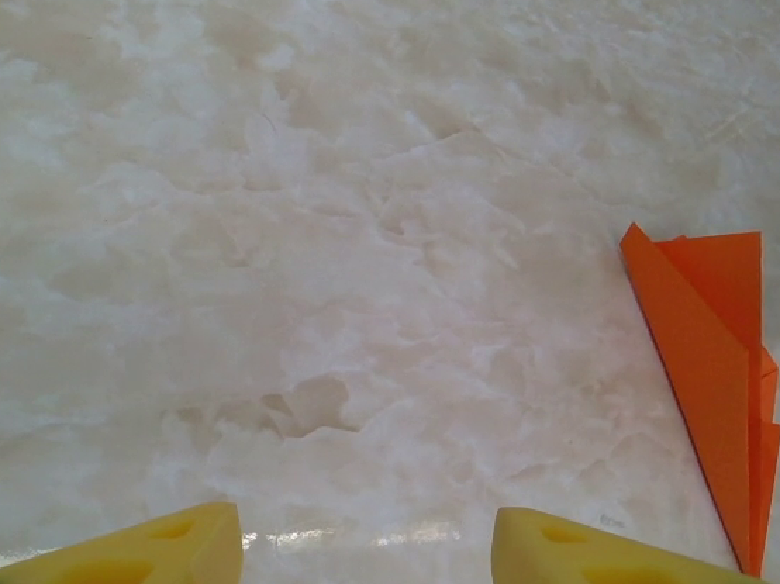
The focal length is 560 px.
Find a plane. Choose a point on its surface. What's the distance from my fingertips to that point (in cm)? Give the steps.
Where the fingertips would meet: pixel (368, 532), depth ≈ 9.4 cm
Plane: pixel (710, 352), depth ≈ 28.4 cm
Ahead = object depth - fingertip depth = 28.4 - 9.4 = 19.0 cm
Right of the fingertips ≈ 17.8 cm
Down from the fingertips ≈ -2.3 cm
Straight-line distance = sqrt(ahead^2 + right^2 + down^2) = sqrt(19.0^2 + 17.8^2 + (-2.3)^2) = 26.1 cm
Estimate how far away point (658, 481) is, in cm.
29.2
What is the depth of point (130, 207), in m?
0.259
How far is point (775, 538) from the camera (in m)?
0.301
